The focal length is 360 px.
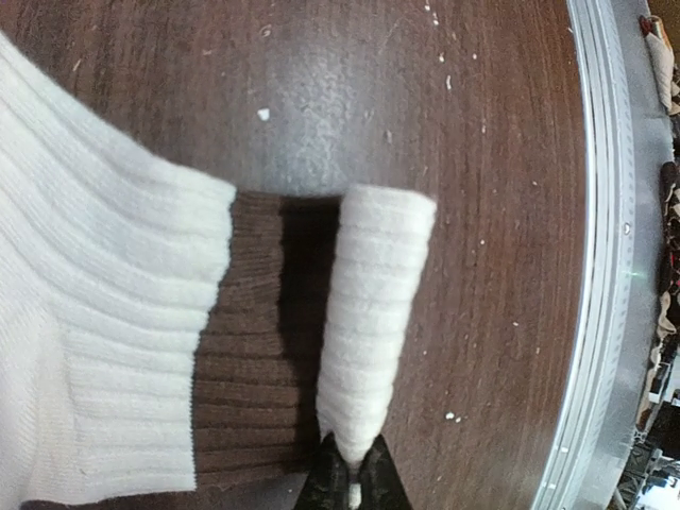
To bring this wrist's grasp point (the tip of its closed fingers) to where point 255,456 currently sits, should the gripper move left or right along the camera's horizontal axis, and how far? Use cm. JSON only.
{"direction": "left", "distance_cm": 2.6}

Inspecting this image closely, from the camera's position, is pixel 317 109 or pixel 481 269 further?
pixel 481 269

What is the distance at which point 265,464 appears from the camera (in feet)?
0.28

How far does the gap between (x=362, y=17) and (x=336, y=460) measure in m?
0.12

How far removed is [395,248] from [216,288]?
40 mm

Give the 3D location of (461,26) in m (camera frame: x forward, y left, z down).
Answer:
(0.112, -0.043, -0.093)

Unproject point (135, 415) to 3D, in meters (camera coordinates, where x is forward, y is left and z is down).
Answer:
(0.065, 0.048, 0.033)

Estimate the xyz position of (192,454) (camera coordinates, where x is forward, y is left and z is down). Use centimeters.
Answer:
(7.5, 3.9, 4.7)

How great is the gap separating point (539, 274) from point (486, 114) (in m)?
0.08

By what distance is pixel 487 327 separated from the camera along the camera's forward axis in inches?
5.32

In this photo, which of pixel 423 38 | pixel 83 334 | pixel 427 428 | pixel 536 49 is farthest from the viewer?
pixel 536 49

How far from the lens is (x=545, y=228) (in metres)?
0.15

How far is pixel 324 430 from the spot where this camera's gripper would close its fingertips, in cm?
1.4

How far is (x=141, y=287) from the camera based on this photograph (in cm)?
6.6

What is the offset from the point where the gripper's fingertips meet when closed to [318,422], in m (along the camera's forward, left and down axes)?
(0.002, 0.010, -0.009)

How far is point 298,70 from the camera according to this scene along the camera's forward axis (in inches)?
3.19

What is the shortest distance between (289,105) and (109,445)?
0.09m

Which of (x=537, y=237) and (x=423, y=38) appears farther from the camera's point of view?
(x=537, y=237)

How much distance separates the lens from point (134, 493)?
2.60 inches

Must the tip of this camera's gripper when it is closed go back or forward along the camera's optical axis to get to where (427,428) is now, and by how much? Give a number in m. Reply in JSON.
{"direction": "forward", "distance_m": 0.029}

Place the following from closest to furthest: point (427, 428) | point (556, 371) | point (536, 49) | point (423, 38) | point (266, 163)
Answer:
point (266, 163)
point (423, 38)
point (427, 428)
point (536, 49)
point (556, 371)

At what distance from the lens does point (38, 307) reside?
5.2 centimetres

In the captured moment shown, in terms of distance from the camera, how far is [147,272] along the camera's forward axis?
0.217ft

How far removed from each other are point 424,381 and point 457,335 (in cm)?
2.1

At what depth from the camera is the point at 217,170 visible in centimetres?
7.4

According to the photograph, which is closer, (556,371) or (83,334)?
(83,334)

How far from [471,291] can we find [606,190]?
171 mm
